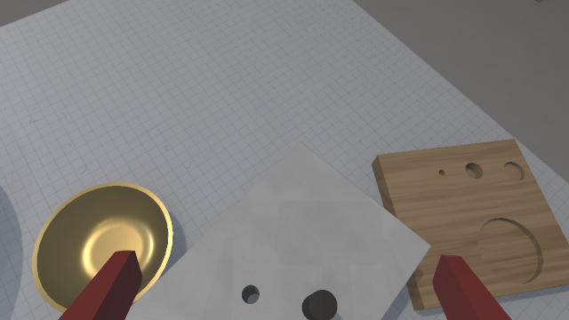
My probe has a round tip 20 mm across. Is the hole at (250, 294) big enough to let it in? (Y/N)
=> N
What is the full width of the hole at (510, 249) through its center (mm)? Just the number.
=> 48
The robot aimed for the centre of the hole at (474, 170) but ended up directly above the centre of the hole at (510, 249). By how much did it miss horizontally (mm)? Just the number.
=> 65
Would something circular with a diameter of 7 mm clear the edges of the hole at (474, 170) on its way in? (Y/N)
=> Y
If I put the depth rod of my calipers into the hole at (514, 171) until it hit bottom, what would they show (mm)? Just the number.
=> 4
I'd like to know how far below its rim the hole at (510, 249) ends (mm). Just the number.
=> 5
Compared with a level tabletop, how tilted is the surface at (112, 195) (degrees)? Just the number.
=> 60
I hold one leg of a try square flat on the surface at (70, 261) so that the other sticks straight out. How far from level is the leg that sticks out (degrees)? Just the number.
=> 50
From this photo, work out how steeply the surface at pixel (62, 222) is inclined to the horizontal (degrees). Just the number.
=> 62
